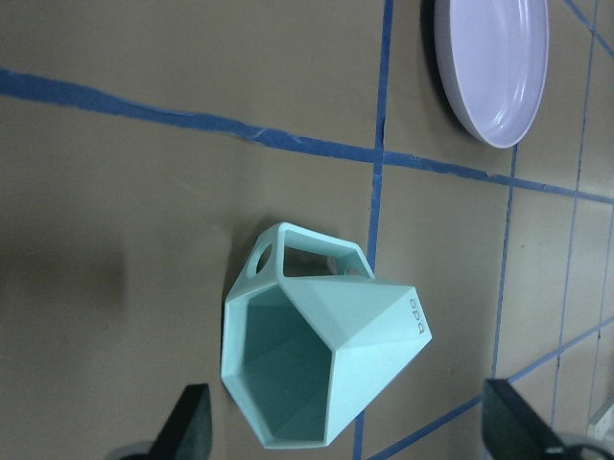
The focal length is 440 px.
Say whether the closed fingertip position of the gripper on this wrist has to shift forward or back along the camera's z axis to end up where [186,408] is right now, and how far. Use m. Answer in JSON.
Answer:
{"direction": "back", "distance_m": 0.033}

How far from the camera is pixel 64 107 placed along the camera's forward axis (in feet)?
0.579

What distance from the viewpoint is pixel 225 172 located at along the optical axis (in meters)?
0.232

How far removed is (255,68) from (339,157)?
8.2 cm

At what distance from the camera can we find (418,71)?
34.6 centimetres

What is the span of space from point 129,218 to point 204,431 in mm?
103

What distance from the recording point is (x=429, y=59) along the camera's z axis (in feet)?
1.167

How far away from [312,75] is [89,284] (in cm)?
17.1

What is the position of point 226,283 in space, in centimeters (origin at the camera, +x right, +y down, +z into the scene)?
(-4.4, 2.8, 23.9)

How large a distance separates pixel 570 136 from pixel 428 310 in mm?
402

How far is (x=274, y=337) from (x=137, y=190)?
11.6cm

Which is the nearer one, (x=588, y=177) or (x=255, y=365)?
(x=255, y=365)

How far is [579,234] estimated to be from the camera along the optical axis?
700 mm

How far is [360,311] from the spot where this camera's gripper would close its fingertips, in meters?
0.064

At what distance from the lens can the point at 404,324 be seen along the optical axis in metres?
0.246

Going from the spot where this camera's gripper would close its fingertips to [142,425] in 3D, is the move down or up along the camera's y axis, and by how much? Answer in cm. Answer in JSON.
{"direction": "down", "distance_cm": 3.5}

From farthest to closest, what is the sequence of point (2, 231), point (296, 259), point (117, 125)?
point (296, 259)
point (117, 125)
point (2, 231)

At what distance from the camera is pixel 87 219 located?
18.6cm

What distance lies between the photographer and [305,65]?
10.40 inches

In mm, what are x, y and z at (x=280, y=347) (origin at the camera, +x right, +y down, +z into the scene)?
(-17, 69, 264)

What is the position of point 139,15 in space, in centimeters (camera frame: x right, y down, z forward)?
(-7.4, -9.4, 19.4)

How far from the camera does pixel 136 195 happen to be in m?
0.200

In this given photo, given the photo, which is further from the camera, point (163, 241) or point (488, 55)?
point (488, 55)

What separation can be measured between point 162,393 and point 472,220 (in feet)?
1.085

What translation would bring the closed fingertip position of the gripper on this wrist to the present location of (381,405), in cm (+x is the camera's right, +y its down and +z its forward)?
(4.4, 8.0, 19.2)

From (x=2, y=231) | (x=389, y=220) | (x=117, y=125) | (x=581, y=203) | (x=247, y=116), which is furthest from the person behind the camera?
(x=581, y=203)

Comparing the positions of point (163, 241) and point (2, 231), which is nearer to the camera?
point (2, 231)
